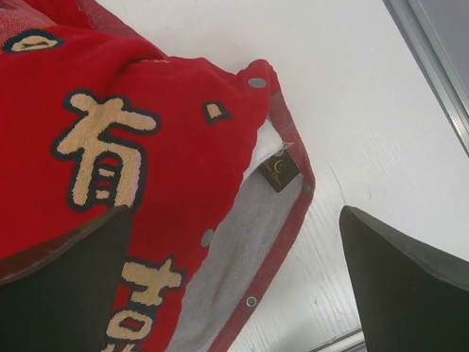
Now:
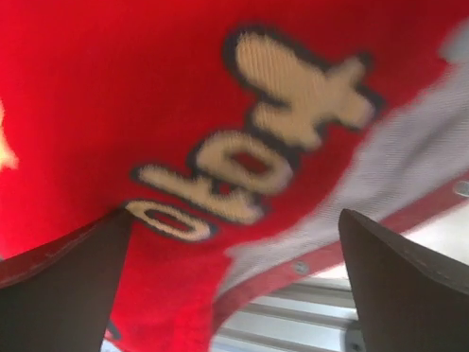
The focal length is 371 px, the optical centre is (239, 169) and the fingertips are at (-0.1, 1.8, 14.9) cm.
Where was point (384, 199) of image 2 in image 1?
[210, 327]
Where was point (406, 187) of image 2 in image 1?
[220, 314]
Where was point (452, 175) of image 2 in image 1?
[240, 296]
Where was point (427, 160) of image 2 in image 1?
[224, 293]
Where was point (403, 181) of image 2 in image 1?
[216, 311]
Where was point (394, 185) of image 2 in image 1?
[213, 316]
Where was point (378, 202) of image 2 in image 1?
[208, 330]
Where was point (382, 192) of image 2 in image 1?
[208, 323]
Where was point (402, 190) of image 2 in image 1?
[218, 317]
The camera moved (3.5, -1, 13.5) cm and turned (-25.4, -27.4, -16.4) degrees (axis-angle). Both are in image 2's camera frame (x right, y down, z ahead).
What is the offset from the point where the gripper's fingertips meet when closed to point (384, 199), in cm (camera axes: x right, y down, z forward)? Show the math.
Same point in image 1: (210, 327)
Lens distortion: too large to triangulate
Depth by eye ≈ 18.7 cm
Right of the camera = (x - centre x) × depth / focal length = (384 - 239) × 18.7 / 371 = 7.3 cm
Down from the camera = (y - centre y) × depth / focal length = (199 - 169) × 18.7 / 371 = 1.5 cm
Offset = (right, down, depth) - fingertips = (7.3, 1.5, 18.7) - (-0.1, 1.8, 14.9) = (7.4, -0.3, 3.8) cm
Is that point where the fingertips would close? no
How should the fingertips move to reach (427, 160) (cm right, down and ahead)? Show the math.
Same point in image 1: (224, 293)
Lens distortion: too large to triangulate
Depth by eye ≈ 17.5 cm
Right of the camera = (x - centre x) × depth / focal length = (427 - 239) × 17.5 / 371 = 8.9 cm
Down from the camera = (y - centre y) × depth / focal length = (160 - 169) × 17.5 / 371 = -0.4 cm
Offset = (right, down, depth) - fingertips = (8.9, -0.4, 17.5) - (-0.1, 1.8, 14.9) = (9.0, -2.2, 2.6) cm
Is that point where the fingertips would close? no
